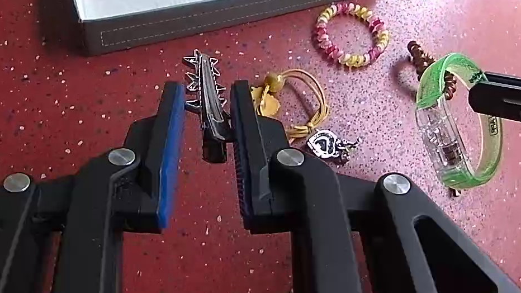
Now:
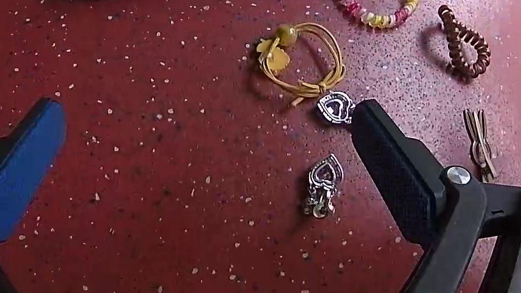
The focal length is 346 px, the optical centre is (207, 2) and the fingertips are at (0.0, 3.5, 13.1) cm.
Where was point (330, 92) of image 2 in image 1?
[317, 131]
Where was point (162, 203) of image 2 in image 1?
[180, 244]
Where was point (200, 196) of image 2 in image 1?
[213, 234]
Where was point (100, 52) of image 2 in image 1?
[104, 108]
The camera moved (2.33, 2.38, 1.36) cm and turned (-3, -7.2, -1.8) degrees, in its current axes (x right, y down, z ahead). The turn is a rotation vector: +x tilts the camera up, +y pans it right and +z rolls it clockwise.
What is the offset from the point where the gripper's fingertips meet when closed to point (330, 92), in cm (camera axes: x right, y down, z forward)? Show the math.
In image 1: (317, 131)
Lens distortion: too large to triangulate
Depth ≈ 19.0 cm
Right of the camera ≈ 7.2 cm
Down from the camera ≈ 5.3 cm
From the fingertips = (right, down, depth) - fingertips = (7.2, 5.3, 19.0) - (0.0, 3.5, 13.1) = (7.2, 1.8, 5.9) cm
Between the fingers? no
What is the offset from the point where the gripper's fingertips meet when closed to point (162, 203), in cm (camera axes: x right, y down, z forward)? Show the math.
In image 1: (180, 244)
Lens distortion: large, but it mostly cancels out here
With the camera's turn undone = (180, 244) rotated by (3, 7.2, 1.8) degrees = (217, 217)
Disparity in x = 217 - 162 = 55 px
Pixels from centre = 217 - 207 = 10 px
Depth = (focal length · move right - pixels from centre · move ahead) / disparity = (346 · 2.33 - 10 · 1.36) / 55 = (806.18 - 13.6) / 55 = 792.58 / 55 = 14.4 cm
Right of the camera ≈ -2.1 cm
Down from the camera ≈ 9.6 cm
From the fingertips = (right, down, depth) - fingertips = (-2.1, 9.6, 14.4) - (0.0, 3.5, 13.1) = (-2.1, 6.1, 1.3) cm
Between the fingers? no
